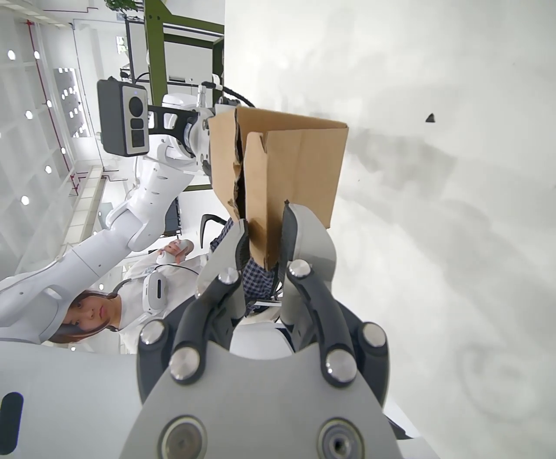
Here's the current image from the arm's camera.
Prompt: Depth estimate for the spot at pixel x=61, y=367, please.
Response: Measured from the camera, the spot at pixel x=61, y=367 is 27.0 cm away.

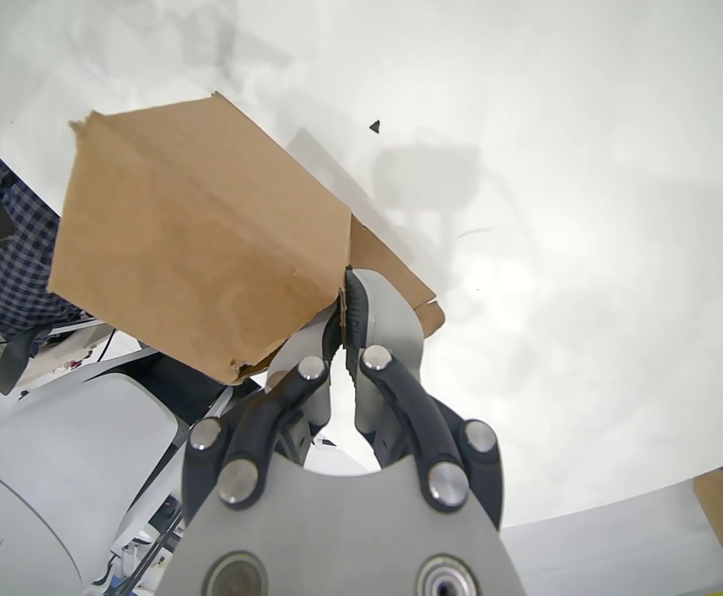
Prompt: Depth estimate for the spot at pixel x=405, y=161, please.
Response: Measured from the camera, the spot at pixel x=405, y=161 is 18.6 cm away.

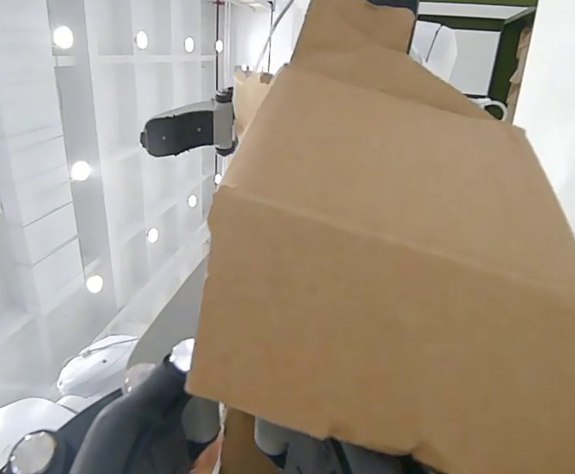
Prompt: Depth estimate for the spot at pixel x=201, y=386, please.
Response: Measured from the camera, the spot at pixel x=201, y=386 is 6.6 cm away.

